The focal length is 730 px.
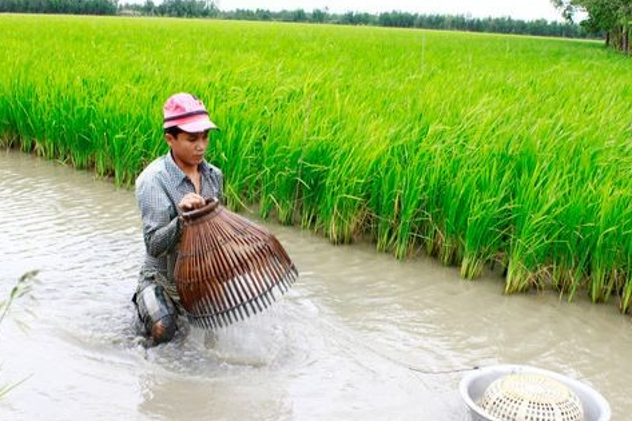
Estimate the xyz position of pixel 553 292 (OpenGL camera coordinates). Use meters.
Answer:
(1.25, -0.43, -3.85)

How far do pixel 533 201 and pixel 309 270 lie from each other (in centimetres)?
125

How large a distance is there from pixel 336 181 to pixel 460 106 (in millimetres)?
1705

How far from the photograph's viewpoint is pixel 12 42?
1119 centimetres

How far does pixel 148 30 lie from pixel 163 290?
18030 mm

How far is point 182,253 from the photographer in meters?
2.66

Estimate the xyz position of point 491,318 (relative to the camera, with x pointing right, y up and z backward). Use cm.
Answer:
(84, -52, -350)

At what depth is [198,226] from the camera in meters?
2.58

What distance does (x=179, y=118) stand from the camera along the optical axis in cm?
273

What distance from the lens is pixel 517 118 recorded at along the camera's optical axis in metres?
5.31

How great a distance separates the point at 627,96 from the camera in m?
7.17

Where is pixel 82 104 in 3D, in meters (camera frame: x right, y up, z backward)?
(-1.87, 0.84, -5.78)

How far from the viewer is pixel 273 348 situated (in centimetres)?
302

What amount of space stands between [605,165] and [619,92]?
146 inches

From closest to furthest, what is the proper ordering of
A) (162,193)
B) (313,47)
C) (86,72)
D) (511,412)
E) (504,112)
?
(511,412), (162,193), (504,112), (86,72), (313,47)

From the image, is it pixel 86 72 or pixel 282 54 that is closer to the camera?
pixel 86 72

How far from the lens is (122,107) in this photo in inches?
221

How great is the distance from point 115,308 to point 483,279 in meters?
1.96

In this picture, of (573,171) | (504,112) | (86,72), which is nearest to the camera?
(573,171)

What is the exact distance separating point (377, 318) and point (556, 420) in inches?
48.9

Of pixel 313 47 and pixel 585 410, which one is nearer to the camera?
pixel 585 410

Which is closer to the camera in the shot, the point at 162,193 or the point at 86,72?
the point at 162,193

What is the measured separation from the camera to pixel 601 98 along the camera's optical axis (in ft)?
22.2
